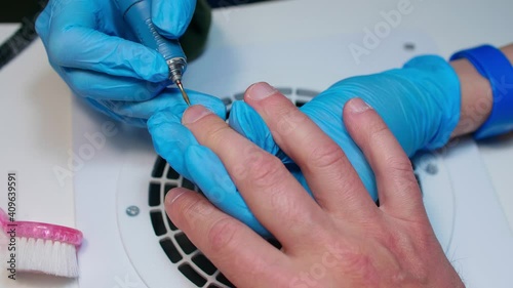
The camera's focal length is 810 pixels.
Give me the depth of the blue latex glove at column 386, row 93. Round it. Tell me briefly.
Roughly 56 cm.
What's the z-distance of the circular vent at column 176, row 236 from the camera? Round it. Tell me briefly.
Estimated at 55 cm.
Depth of the spot at pixel column 206, row 66 from the viewer? Round it. Tell me briefly.
Close to 64 cm.
Camera-to-spot at pixel column 448, row 186 range? Round it. Tell me briefly.
Depth: 58 cm.
